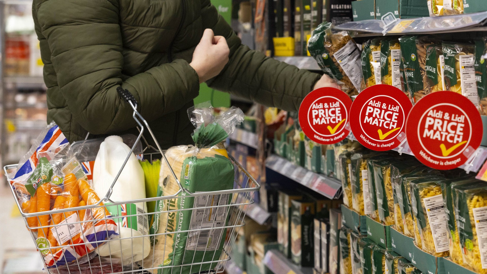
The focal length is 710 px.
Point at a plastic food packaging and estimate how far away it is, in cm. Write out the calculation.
Position in the image: (60, 192)
Endpoints: (38, 138), (82, 262)
Apparent span = sqrt((82 - 38)^2 + (262 - 138)^2) = 132 px
Actual span: about 26.2 cm
Depth = focal length * actual span / apparent span = 710 * 26.2 / 132 = 140.9 cm
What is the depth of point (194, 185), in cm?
140.4
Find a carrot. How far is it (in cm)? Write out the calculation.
Position in the image: (43, 207)
Endpoints: (43, 236), (44, 183)
Apparent span = sqrt((44 - 43)^2 + (236 - 183)^2) = 53 px
Actual span: about 10.5 cm
Depth = focal length * actual span / apparent span = 710 * 10.5 / 53 = 140.7 cm
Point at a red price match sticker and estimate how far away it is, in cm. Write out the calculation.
Position in the image: (444, 130)
Endpoints: (431, 166), (456, 93)
Apparent span = sqrt((456 - 431)^2 + (166 - 93)^2) = 77 px
Actual span: about 13.9 cm
Depth = focal length * actual span / apparent span = 710 * 13.9 / 77 = 128.2 cm
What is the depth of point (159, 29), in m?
1.65
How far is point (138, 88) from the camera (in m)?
1.54
